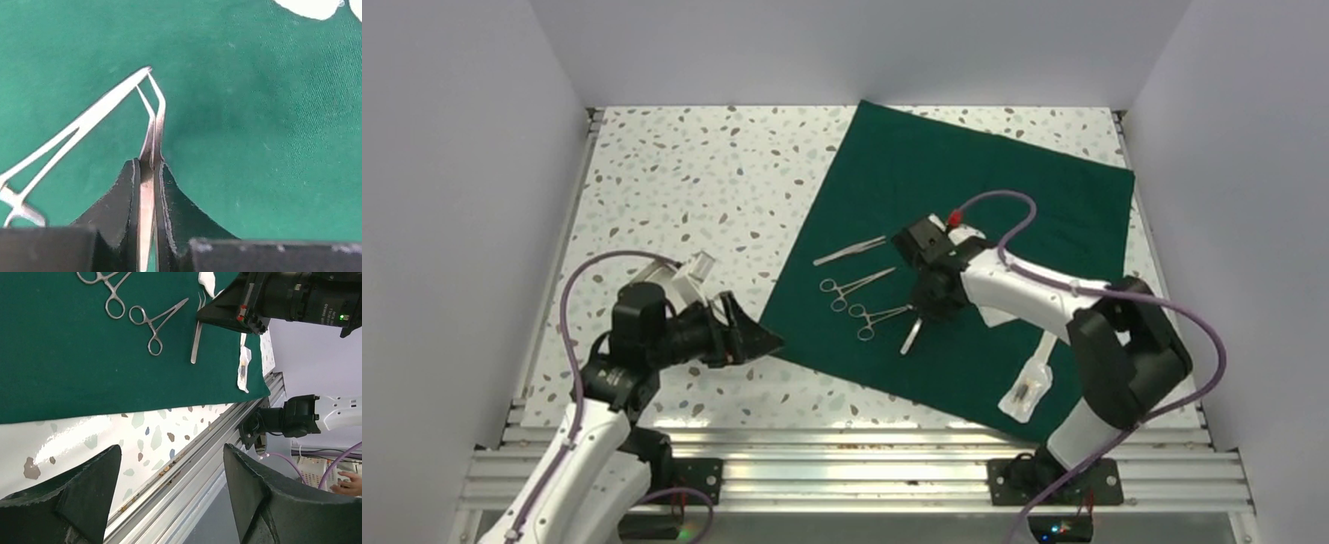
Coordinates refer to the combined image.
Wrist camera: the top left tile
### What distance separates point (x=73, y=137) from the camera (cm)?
About 17.4 centimeters.

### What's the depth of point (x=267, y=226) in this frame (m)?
0.196 meters.

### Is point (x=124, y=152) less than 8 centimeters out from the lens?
No

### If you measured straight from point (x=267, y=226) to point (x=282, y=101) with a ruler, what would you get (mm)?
Somewhere around 75 millimeters.

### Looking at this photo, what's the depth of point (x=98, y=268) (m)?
About 0.041 meters from the camera.

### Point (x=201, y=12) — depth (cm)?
Maybe 14.3 centimeters.

